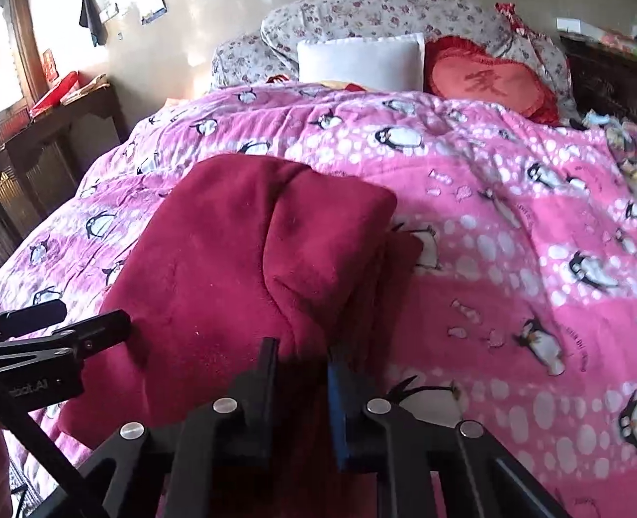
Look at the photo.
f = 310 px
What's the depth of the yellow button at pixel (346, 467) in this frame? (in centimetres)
no yellow button in view
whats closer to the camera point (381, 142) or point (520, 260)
point (520, 260)
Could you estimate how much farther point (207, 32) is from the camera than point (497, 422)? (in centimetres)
101.1
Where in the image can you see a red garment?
(229, 262)
